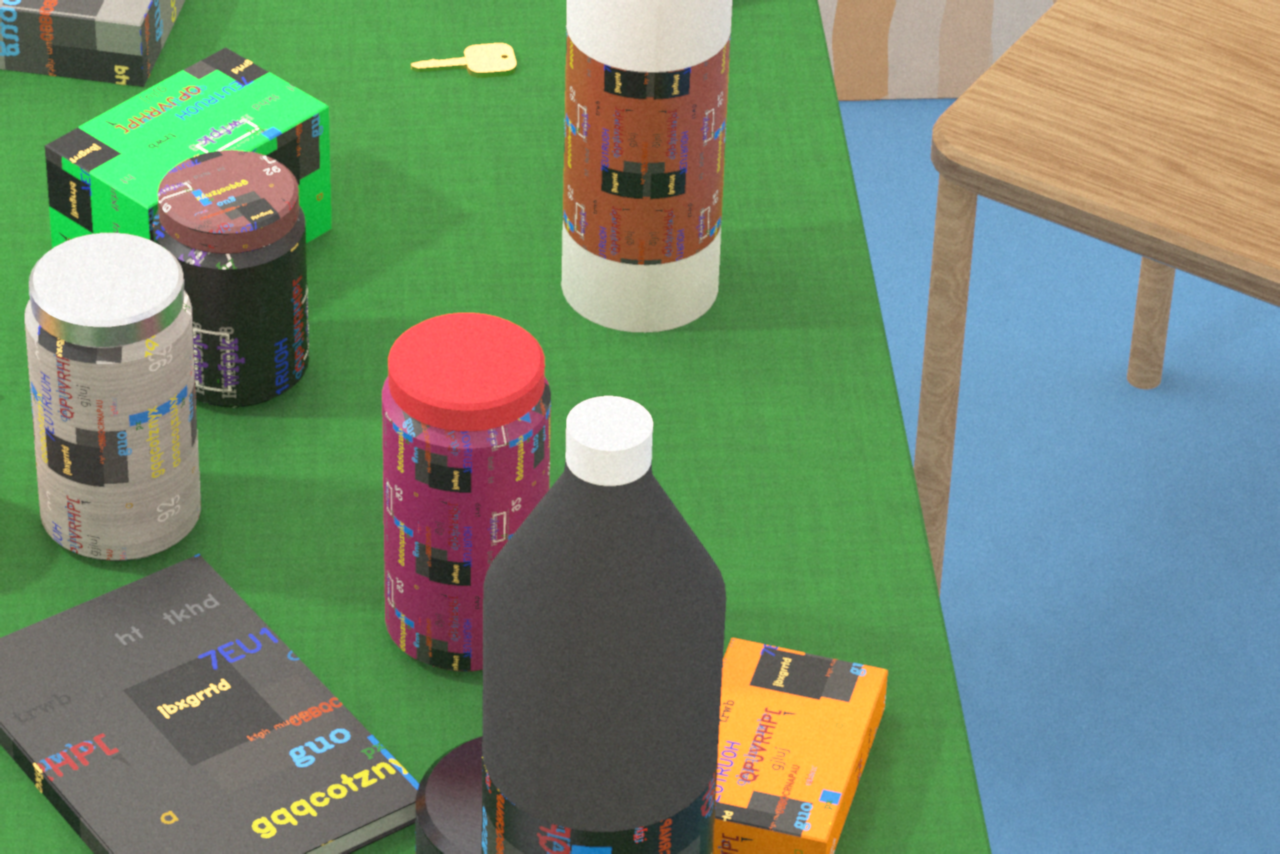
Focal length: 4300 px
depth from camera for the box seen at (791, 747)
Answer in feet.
The camera is 5.9 ft from the box seen at (791, 747).

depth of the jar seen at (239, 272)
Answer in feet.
6.4 ft.

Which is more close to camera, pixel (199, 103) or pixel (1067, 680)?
pixel (199, 103)

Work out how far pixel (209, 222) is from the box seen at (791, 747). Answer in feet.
I get 1.2 ft.

